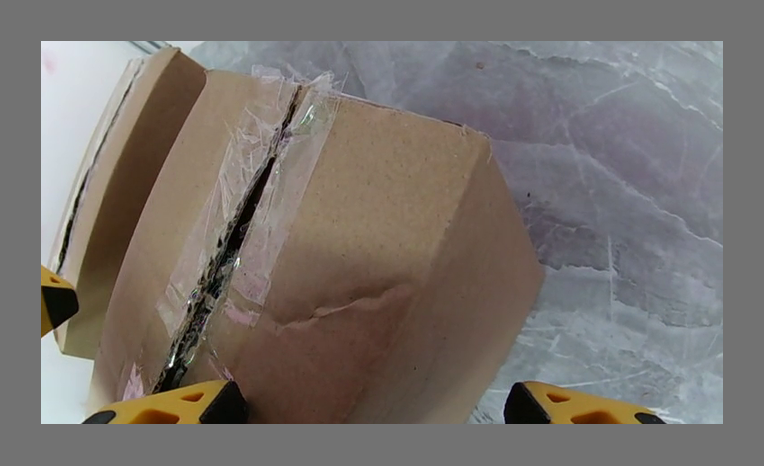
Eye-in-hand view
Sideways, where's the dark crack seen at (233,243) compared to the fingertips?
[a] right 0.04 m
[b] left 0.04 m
b
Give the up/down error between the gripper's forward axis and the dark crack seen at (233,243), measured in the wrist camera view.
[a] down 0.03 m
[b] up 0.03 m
b
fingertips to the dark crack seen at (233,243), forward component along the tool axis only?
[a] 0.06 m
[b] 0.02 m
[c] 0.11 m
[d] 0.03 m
d
